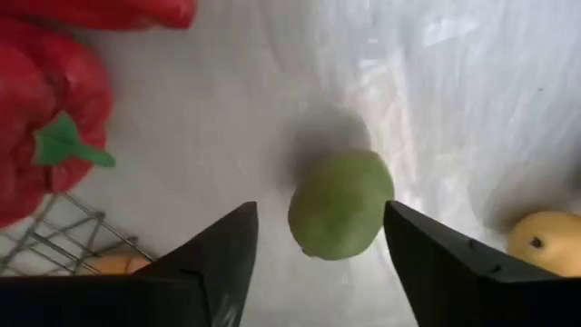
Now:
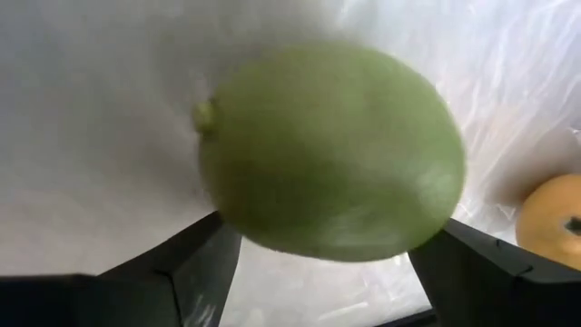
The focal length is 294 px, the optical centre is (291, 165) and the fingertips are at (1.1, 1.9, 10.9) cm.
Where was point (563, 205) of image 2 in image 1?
[533, 228]
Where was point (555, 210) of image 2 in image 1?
[527, 233]
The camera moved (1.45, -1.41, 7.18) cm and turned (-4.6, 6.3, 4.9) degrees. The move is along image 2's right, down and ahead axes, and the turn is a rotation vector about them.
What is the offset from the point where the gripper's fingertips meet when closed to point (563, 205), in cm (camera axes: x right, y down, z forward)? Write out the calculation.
Same point in image 1: (533, 228)
Lens distortion: small
Without the rotation = (533, 228) rotated by (4.6, -6.3, -4.9) degrees = (484, 182)
Shift in x = 484 - 563 = -79 px
Pixels from centre = 484 - 291 = 193 px
Depth = (focal length * move right - pixels from centre * move ahead) / shift = (294 * 1.45 - 193 * 7.18) / (-79) = (426.3 - 1385.74) / (-79) = -959.44 / (-79) = 12.1 cm
Right of the camera = (x - centre x) * depth / focal length = (563 - 291) * 12.1 / 294 = 11.2 cm
Down from the camera = (y - centre y) * depth / focal length = (205 - 165) * 12.1 / 294 = 1.6 cm
Offset = (right, down, depth) - fingertips = (11.2, 1.6, 12.1) - (1.1, 1.9, 10.9) = (10.1, -0.3, 1.2) cm
Between the fingers? no
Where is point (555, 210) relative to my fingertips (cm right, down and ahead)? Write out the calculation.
Same point in image 1: (527, 233)
Lens distortion: small
Without the rotation = (527, 233) rotated by (4.6, -6.3, -4.9) degrees = (479, 187)
Shift in x = 479 - 555 = -76 px
Pixels from centre = 479 - 291 = 188 px
Depth = (focal length * move right - pixels from centre * move ahead) / shift = (294 * 1.45 - 188 * 7.18) / (-76) = (426.3 - 1349.84) / (-76) = -923.54 / (-76) = 12.2 cm
Right of the camera = (x - centre x) * depth / focal length = (555 - 291) * 12.2 / 294 = 11.0 cm
Down from the camera = (y - centre y) * depth / focal length = (210 - 165) * 12.2 / 294 = 1.9 cm
Offset = (right, down, depth) - fingertips = (11.0, 1.9, 12.2) - (1.1, 1.9, 10.9) = (9.9, 0.0, 1.3) cm
Between the fingers? no
